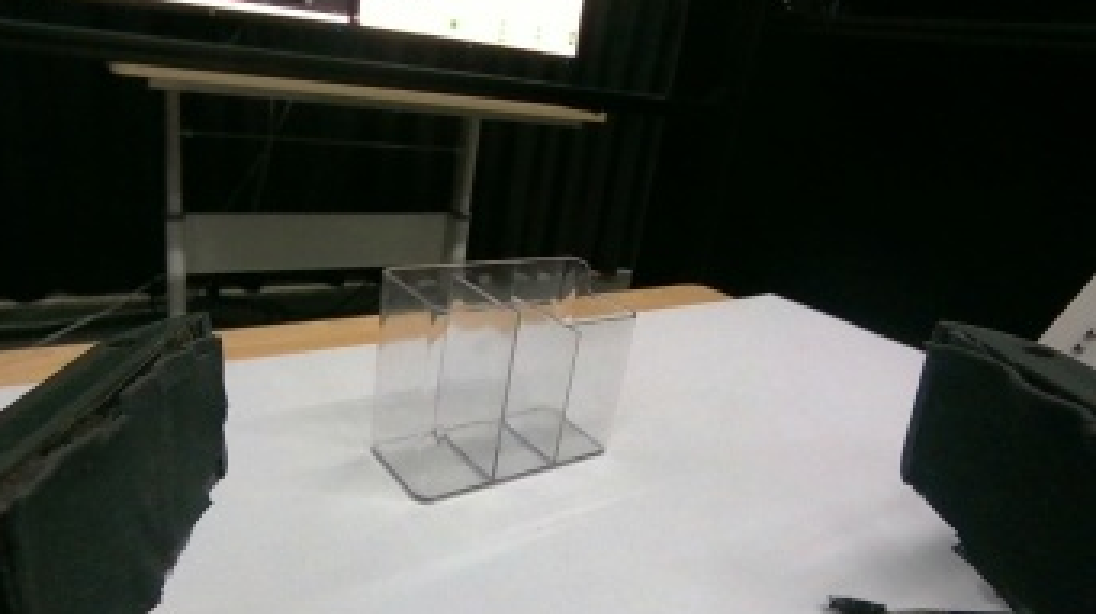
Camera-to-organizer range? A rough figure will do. about 33 cm
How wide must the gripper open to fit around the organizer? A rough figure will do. about 13 cm
